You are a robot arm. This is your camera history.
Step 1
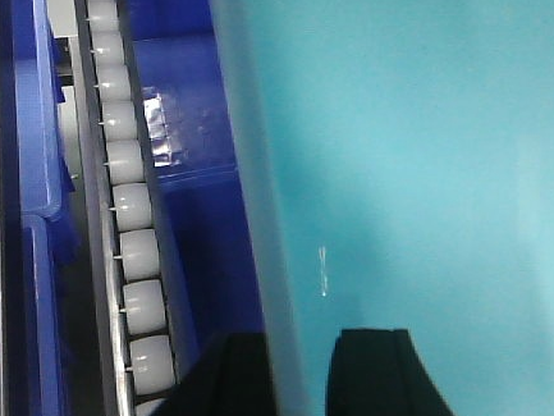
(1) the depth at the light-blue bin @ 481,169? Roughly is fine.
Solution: ~200 mm
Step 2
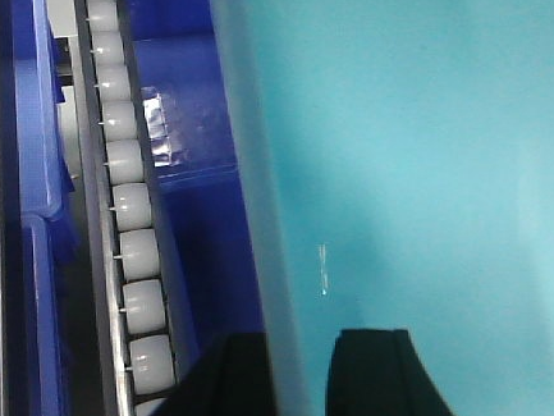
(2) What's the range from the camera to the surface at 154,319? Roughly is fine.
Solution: ~399 mm
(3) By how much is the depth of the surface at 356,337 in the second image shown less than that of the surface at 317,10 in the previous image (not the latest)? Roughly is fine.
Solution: 107 mm
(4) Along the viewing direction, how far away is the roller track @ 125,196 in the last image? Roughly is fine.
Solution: ~449 mm
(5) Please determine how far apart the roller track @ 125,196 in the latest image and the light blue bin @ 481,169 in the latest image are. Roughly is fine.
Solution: ~302 mm
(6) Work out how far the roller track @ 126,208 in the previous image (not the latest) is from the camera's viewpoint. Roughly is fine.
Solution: ~435 mm
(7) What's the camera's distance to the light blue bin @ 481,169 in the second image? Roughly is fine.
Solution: ~201 mm
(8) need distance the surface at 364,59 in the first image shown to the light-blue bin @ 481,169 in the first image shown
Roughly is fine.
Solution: ~53 mm
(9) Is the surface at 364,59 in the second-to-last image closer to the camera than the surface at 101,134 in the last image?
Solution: yes
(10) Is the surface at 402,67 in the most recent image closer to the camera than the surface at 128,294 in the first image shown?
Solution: yes
